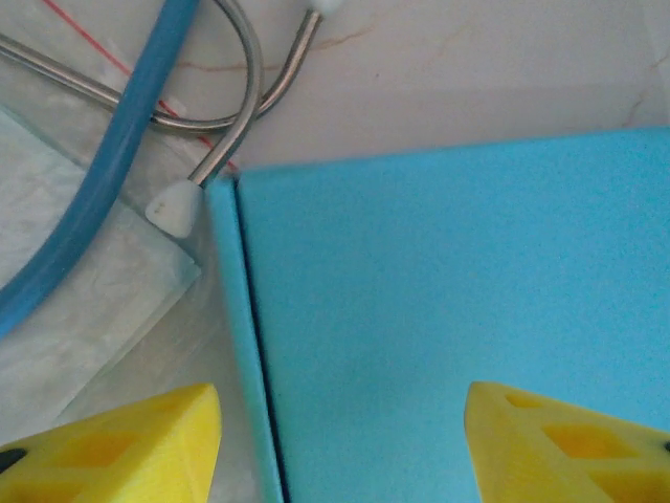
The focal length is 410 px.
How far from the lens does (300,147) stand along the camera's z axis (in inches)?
4.86

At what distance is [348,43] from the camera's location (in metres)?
0.127

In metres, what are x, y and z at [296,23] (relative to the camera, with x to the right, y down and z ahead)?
(-0.011, -0.067, 0.120)

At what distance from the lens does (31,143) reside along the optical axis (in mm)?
102

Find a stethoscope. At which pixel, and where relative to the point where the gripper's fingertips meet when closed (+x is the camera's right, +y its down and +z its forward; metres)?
(243, 122), offset (-0.028, -0.071, 0.022)

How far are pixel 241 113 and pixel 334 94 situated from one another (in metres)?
0.030

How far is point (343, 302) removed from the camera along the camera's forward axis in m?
0.105

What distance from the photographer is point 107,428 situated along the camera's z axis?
72 mm

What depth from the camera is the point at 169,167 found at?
0.361ft

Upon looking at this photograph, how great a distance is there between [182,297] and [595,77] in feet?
0.561

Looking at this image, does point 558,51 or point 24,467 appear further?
point 558,51

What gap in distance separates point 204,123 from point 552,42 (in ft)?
0.428

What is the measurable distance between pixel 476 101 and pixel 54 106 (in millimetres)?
128

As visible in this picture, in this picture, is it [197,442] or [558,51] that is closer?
[197,442]

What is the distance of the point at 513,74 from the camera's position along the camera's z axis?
0.483 ft

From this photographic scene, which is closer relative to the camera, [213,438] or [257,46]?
[213,438]

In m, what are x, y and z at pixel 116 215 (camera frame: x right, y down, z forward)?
(-0.057, -0.009, 0.106)

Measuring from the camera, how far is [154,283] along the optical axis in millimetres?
109
